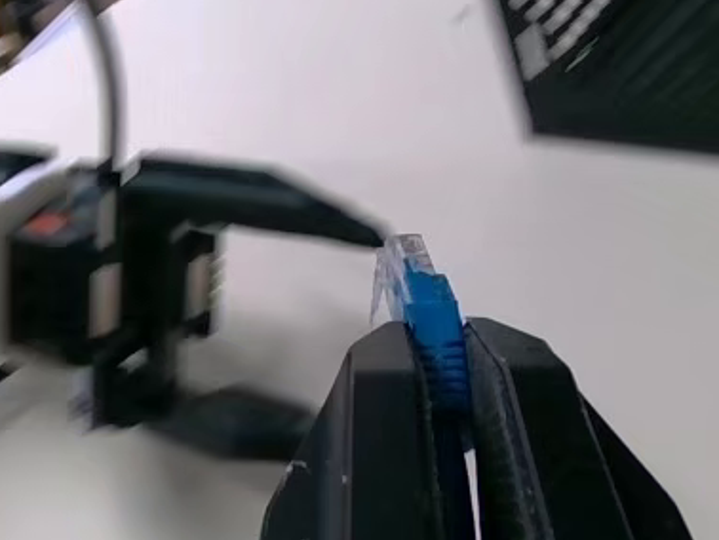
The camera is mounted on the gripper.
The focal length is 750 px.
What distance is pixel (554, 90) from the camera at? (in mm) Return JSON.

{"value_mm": 285}

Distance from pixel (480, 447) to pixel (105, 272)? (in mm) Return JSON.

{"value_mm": 160}

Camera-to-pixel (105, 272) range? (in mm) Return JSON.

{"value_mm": 213}

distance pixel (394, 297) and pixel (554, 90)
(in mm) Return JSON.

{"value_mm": 207}

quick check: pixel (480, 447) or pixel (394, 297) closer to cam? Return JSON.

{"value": "pixel (480, 447)"}

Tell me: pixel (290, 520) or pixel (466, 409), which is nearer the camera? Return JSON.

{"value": "pixel (290, 520)"}

